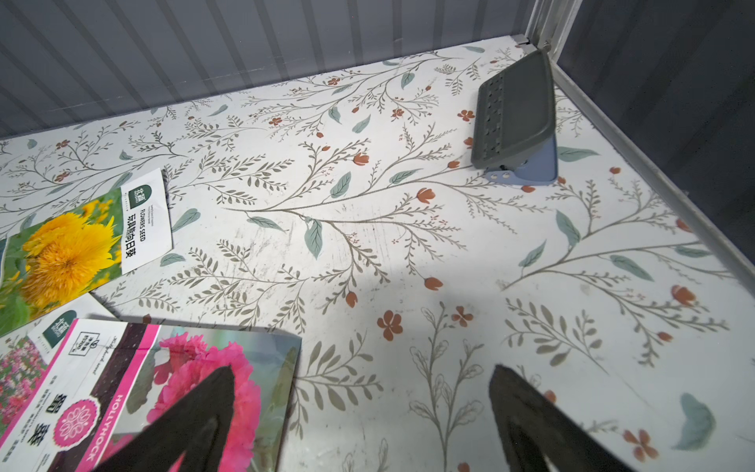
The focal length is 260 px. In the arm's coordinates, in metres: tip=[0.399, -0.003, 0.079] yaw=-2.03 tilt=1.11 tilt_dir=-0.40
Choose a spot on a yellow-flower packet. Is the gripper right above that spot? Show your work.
Yellow-flower packet: at (69, 249)
Spot straight below the gripper: (380, 404)
Offset right in the image ≈ -0.281 m
Offset up in the image ≈ 0.112 m
Image right, in the arm's axes = (cos(yaw), sin(yaw)) = (cos(-2.03), sin(-2.03)) = (-0.443, -0.896)
Image up, in the arm's axes = (-sin(yaw), cos(yaw)) = (0.896, -0.443)
Move = offset right × image right + offset up × image up = -0.281 × (-0.443, -0.896) + 0.112 × (0.896, -0.443) = (0.225, 0.202) m
Target = tip + move = (0.399, -0.003) + (0.225, 0.202) = (0.624, 0.199) m
Distance to move = √(0.225² + 0.202²) = 0.302 m
Lined up (within 0.02 m)? 0.302 ≥ 0.02, so no
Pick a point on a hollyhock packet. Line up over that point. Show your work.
Hollyhock packet: at (162, 380)
Spot straight below the gripper: (380, 404)
Offset right in the image ≈ -0.139 m
Offset up in the image ≈ 0.012 m
Image right, in the arm's axes = (cos(yaw), sin(yaw)) = (cos(-2.03), sin(-2.03)) = (-0.443, -0.896)
Image up, in the arm's axes = (-sin(yaw), cos(yaw)) = (0.896, -0.443)
Move = offset right × image right + offset up × image up = -0.139 × (-0.443, -0.896) + 0.012 × (0.896, -0.443) = (0.072, 0.119) m
Target = tip + move = (0.399, -0.003) + (0.072, 0.119) = (0.471, 0.116) m
Distance to move = √(0.072² + 0.119²) = 0.139 m
Lined up before moving (within 0.02 m)? 0.139 ≥ 0.02, so no
